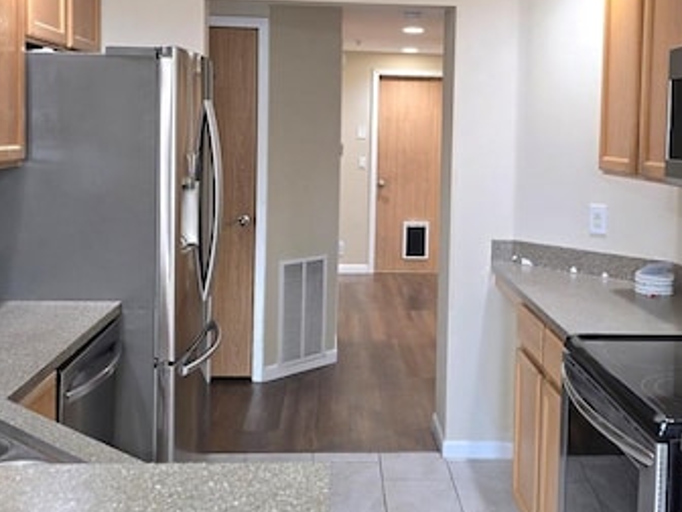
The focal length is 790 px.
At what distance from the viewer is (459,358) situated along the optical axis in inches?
141

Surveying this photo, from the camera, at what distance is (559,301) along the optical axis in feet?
8.86

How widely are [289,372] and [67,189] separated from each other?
8.00ft

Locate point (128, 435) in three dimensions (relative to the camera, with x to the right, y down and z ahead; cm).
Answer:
(-68, 57, 266)

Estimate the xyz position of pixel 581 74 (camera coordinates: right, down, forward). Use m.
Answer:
(1.00, -0.75, 3.20)

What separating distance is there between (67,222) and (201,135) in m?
0.58

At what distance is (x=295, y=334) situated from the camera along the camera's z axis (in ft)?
15.8

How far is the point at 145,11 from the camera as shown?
3266 millimetres

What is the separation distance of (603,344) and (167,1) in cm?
222

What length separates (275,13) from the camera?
430cm

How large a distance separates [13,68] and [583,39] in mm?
2164

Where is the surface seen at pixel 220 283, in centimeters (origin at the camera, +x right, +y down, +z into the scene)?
(-67, 14, 454)

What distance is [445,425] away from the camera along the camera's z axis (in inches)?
144

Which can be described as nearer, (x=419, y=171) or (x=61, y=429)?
(x=61, y=429)

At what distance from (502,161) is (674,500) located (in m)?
2.04

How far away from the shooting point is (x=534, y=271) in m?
3.30

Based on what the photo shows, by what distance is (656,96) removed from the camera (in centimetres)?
237

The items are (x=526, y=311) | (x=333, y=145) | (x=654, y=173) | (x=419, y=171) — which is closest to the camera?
(x=654, y=173)

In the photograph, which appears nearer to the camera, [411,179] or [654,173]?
[654,173]

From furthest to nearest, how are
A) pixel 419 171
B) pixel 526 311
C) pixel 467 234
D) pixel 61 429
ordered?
pixel 419 171 > pixel 467 234 > pixel 526 311 > pixel 61 429

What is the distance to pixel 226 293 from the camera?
14.9 ft

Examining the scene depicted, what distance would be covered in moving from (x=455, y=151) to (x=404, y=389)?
165cm

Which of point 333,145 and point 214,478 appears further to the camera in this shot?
point 333,145
